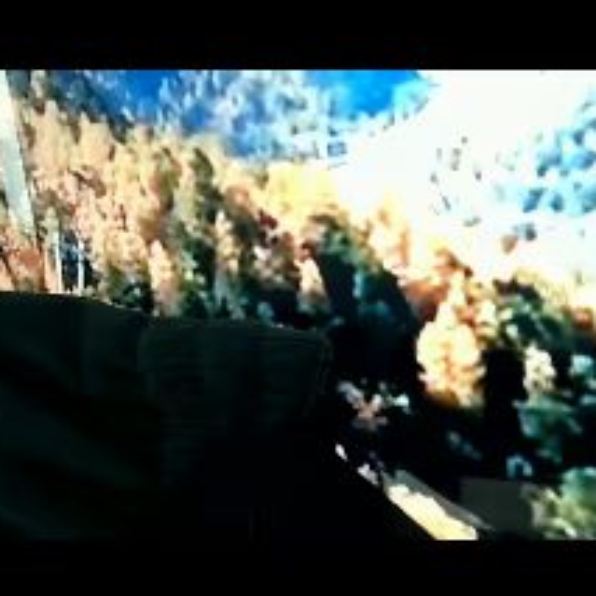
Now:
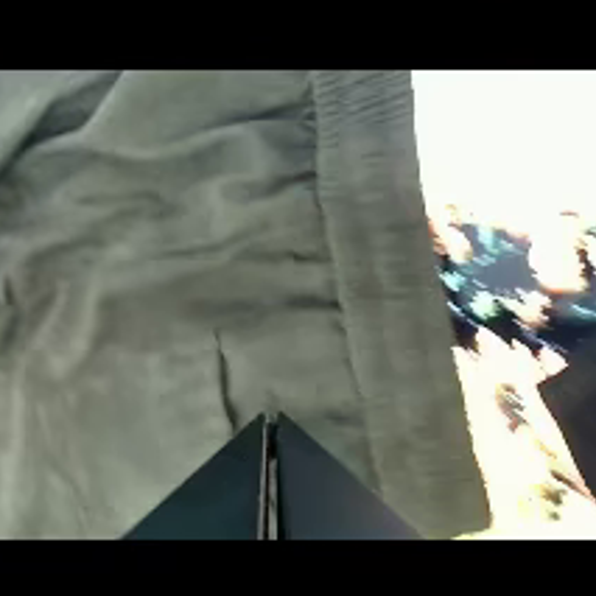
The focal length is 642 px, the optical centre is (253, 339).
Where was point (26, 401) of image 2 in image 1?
out of view
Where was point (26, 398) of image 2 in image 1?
out of view
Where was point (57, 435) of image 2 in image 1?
out of view
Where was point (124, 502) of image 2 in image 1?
out of view
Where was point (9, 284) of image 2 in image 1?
out of view
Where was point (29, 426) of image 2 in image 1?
out of view
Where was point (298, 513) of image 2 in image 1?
on the gripper
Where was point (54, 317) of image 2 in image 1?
out of view
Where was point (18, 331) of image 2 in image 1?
out of view
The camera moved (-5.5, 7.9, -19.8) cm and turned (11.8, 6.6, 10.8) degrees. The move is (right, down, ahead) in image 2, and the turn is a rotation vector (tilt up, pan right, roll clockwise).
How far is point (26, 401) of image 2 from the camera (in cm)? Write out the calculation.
Match in image 1: out of view, so can't triangulate
Depth ≈ 45.3 cm
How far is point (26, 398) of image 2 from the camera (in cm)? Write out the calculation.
Match in image 1: out of view, so can't triangulate
Depth ≈ 45.3 cm
